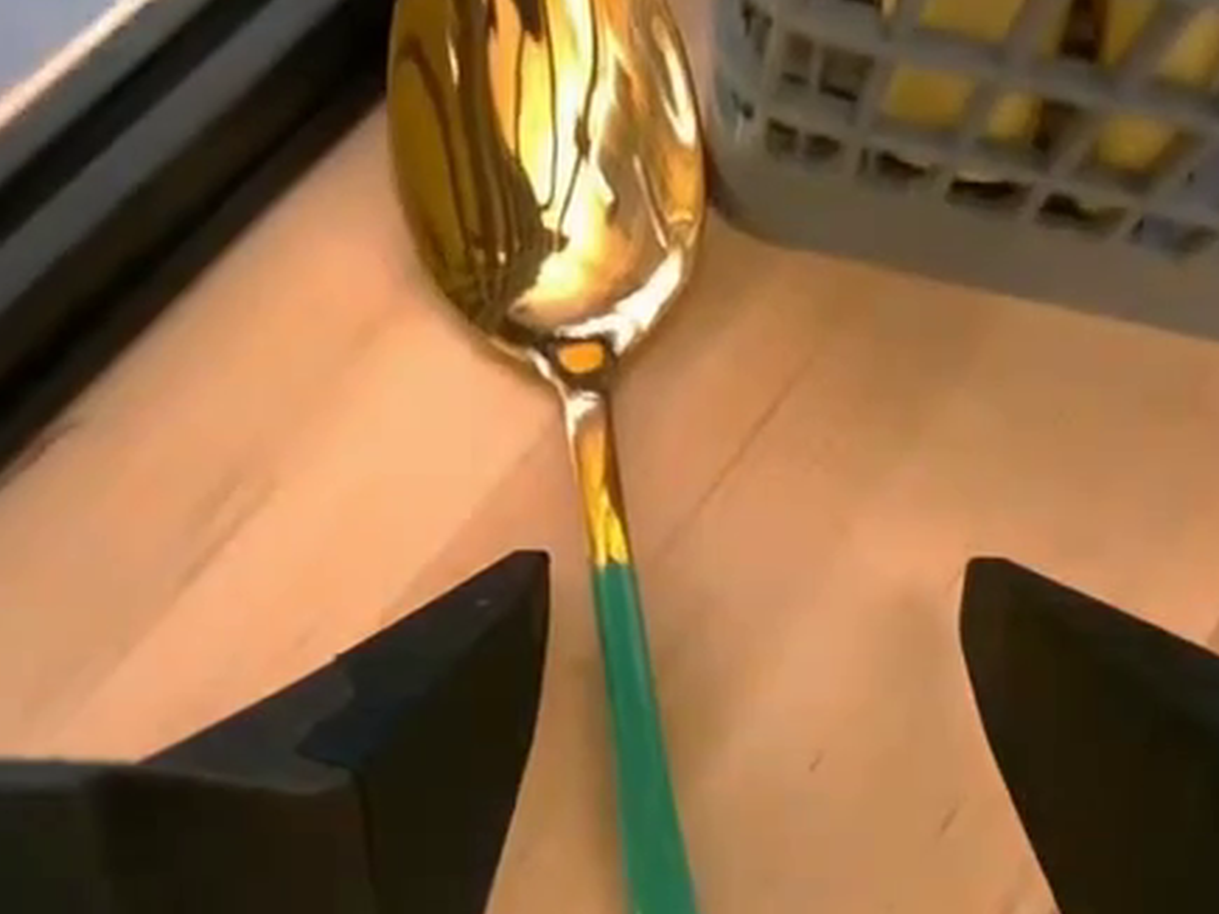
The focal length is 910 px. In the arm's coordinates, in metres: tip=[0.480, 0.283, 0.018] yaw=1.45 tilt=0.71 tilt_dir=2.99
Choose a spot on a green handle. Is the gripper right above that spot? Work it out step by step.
Green handle: at (634, 716)
Going straight down, the gripper lands at: (741, 606)
Gap right in the image ≈ -0.014 m
Gap up in the image ≈ -0.013 m
Image right, in the arm's axes = (cos(yaw), sin(yaw)) = (cos(1.45), sin(1.45)) = (0.121, 0.993)
Image up, in the arm's axes = (-sin(yaw), cos(yaw)) = (-0.993, 0.121)
Move = gap right · image right + gap up · image up = -0.014 · (0.121, 0.993) + (-0.013) · (-0.993, 0.121) = (0.011, -0.015) m
Target = tip + move = (0.480, 0.283) + (0.011, -0.015) = (0.491, 0.268) m
Length of the move = √(0.011² + (-0.015)²) = 0.019 m
Lined up (within 0.02 m)? 0.019 < 0.02, so yes
